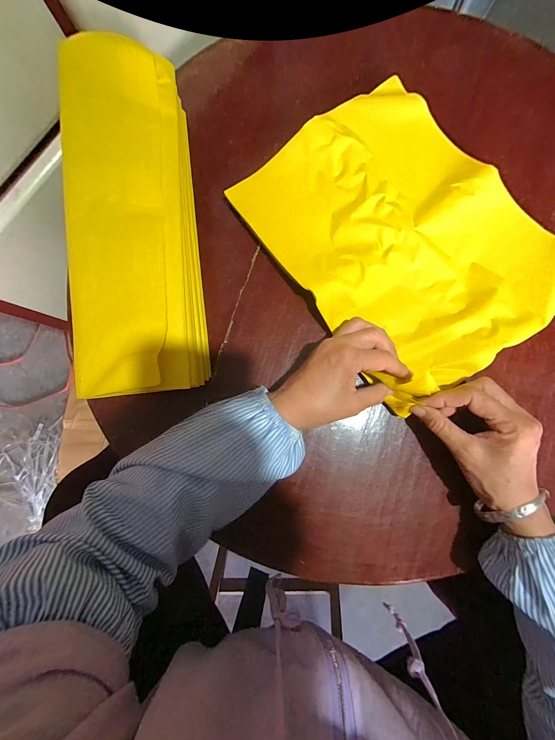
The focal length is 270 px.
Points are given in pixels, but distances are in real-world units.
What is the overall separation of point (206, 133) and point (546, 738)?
0.707 m

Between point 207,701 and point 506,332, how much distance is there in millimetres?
400

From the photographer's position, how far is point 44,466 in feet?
2.627

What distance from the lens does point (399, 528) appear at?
0.312 metres

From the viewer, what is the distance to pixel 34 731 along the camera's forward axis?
4.89 inches

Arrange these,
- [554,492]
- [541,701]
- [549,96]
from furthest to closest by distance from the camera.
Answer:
1. [549,96]
2. [554,492]
3. [541,701]

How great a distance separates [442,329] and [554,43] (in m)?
1.604

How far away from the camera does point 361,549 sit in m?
0.310

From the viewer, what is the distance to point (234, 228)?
0.344m

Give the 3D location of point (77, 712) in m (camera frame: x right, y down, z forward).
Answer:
(-0.101, 0.173, 0.137)

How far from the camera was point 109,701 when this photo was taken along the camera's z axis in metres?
0.154

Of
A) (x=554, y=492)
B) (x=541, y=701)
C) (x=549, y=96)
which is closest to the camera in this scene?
(x=541, y=701)

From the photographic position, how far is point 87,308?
254 millimetres

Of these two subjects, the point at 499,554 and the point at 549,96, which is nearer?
the point at 499,554

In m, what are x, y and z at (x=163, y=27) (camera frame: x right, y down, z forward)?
(-0.161, -0.484, 0.383)

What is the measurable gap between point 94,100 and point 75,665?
44.3 cm

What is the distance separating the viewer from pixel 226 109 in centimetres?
36.1

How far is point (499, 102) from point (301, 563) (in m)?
0.618

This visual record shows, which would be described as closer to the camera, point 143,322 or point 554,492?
point 143,322

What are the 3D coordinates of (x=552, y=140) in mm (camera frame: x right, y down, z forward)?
(348, -290, 343)

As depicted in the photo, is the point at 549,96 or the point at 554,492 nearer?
the point at 554,492

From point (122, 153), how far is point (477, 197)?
0.387 meters

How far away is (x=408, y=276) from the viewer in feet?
1.040
